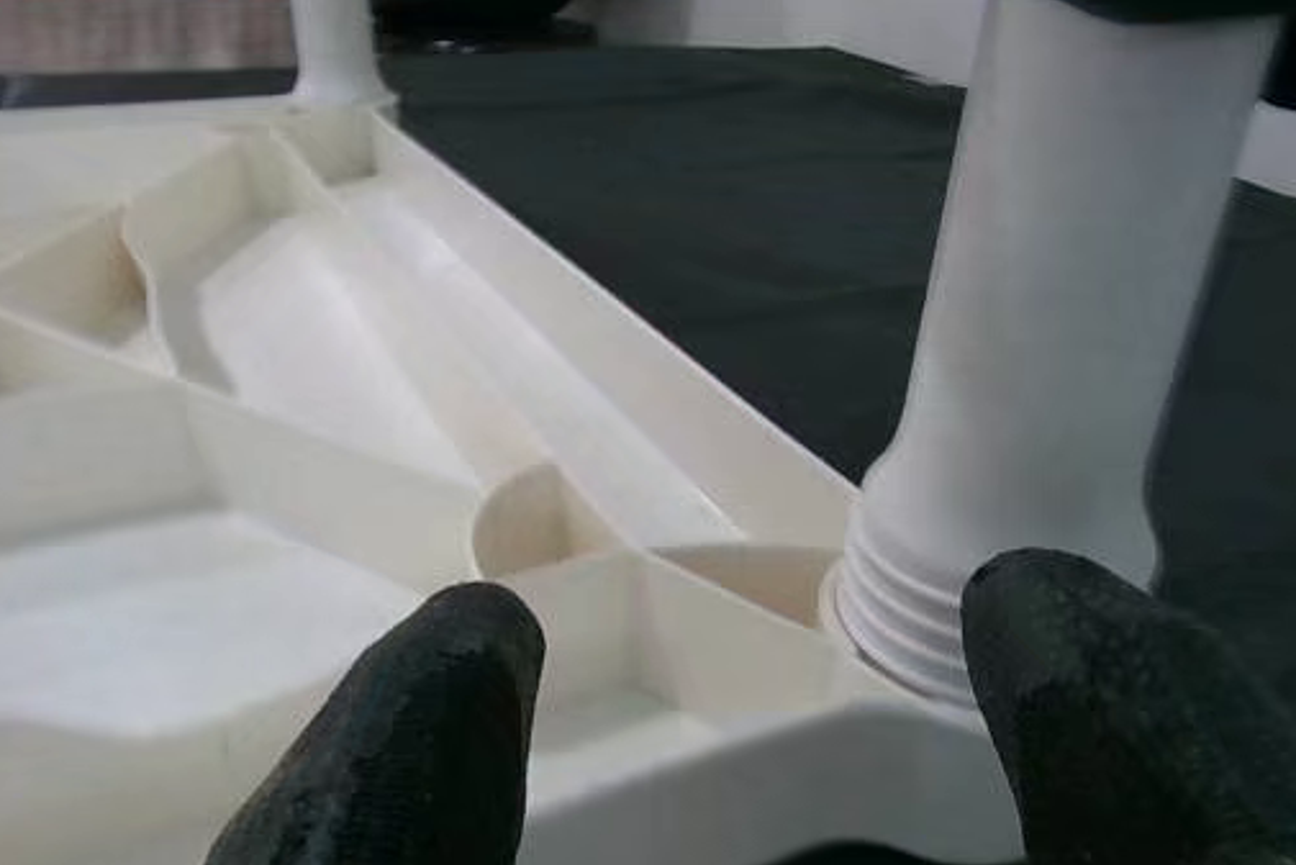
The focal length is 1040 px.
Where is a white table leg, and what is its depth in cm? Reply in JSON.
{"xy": [1104, 127], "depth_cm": 14.3}
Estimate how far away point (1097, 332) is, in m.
0.157
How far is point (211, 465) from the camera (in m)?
0.249
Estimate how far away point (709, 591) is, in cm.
19.1
